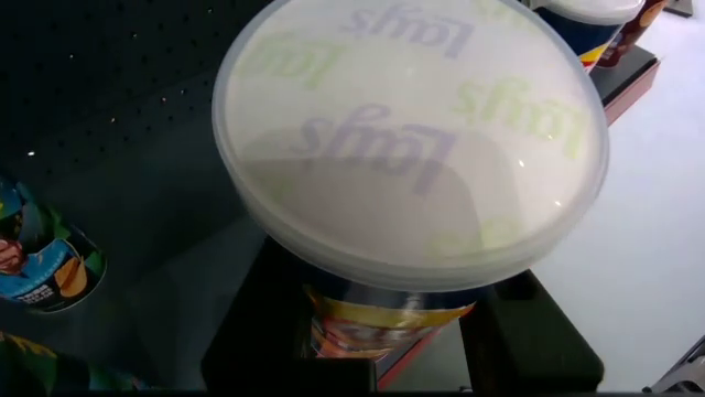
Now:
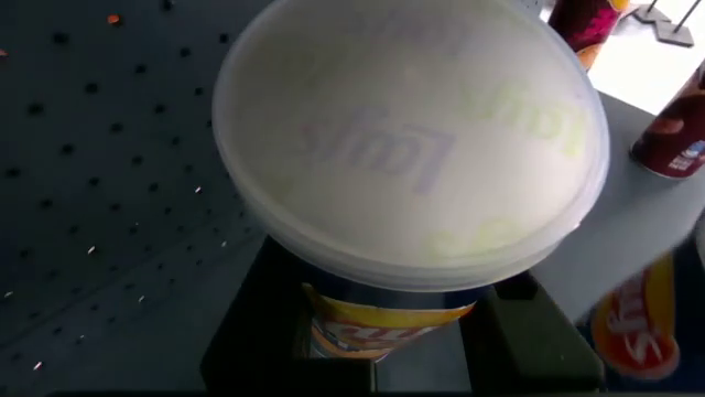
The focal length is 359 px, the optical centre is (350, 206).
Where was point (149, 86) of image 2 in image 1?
out of view
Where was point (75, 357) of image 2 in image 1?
[174, 131]
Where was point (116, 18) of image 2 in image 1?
out of view
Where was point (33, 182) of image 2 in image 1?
out of view
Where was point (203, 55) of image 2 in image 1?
out of view
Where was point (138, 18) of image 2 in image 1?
out of view
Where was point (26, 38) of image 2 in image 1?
out of view
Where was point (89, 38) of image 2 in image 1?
out of view
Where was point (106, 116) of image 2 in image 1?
out of view
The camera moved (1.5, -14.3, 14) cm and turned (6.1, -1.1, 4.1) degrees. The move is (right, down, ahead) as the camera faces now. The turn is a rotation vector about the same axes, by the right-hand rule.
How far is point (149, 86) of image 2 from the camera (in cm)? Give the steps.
Match in image 1: out of view, so can't triangulate
Depth by eye ≈ 22.0 cm
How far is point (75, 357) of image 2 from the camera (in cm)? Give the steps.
Match in image 1: (174, 131)
Lens distortion: small
With the camera's turn undone = (174, 131) rotated by (-6.1, 1.1, -4.1) degrees = (181, 183)
Shift in y = 183 - 357 = -174 px
Pixels from centre = 183 - 206 = -23 px
Depth = (focal length * move down - pixels from centre * move ahead) / shift = (359 * (-14.3) - (-23) * 14) / (-174) = (-5133.7 - (-322)) / (-174) = -4811.7 / (-174) = 27.7 cm
